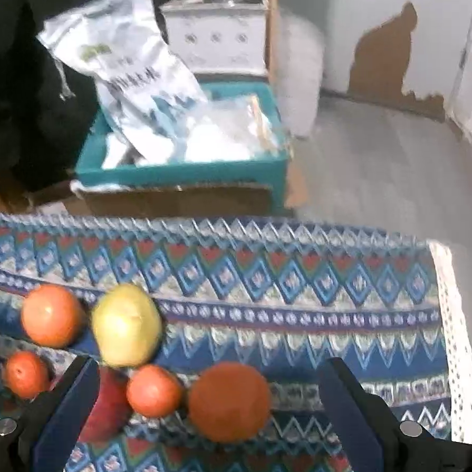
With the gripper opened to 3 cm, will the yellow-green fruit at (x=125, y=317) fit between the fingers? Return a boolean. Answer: false
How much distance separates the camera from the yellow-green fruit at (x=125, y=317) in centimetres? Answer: It's about 26.9 cm away.
